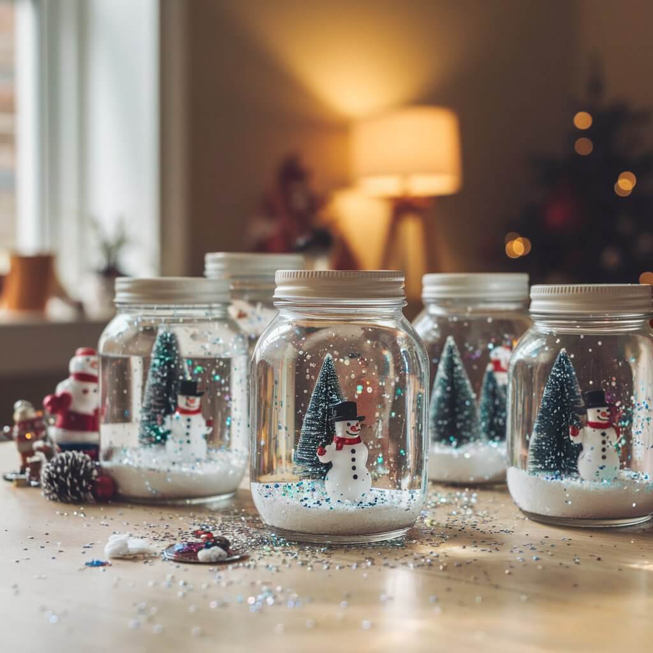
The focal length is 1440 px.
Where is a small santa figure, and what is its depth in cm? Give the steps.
Position in the image: (77, 405)
Edge pixels: (73, 449), (83, 347)
Size in the image = √((83 - 73)² + (449 - 347)²) = 102 px
True size ≈ 6.7 cm
Distance from the camera = focal length × true size / size in the image = 1440 × 6.7 / 102 = 94.6 cm
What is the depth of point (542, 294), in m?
0.816
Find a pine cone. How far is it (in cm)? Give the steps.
Position in the image: (69, 478)
Edge pixels: (41, 486), (97, 470)
Size in the image = √((97 - 41)² + (486 - 470)²) = 58 px
True size ≈ 3.5 cm
Distance from the camera = focal length × true size / size in the image = 1440 × 3.5 / 58 = 86.9 cm
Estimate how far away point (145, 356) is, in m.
0.887
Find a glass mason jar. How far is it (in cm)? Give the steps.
Position in the image: (338, 409)
Edge pixels: (338, 541), (340, 272)
Size in the image = √((340 - 338)² + (541 - 272)²) = 269 px
True size ≈ 14.9 cm
Distance from the camera = focal length × true size / size in the image = 1440 × 14.9 / 269 = 79.8 cm
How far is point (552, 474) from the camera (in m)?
0.810
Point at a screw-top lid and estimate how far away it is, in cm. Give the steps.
Position in the image: (339, 286)
Edge pixels: (277, 286), (403, 284)
Size in the image = √((403 - 277)² + (286 - 284)²) = 126 px
True size ≈ 6.9 cm
Distance from the camera = focal length × true size / size in the image = 1440 × 6.9 / 126 = 78.9 cm
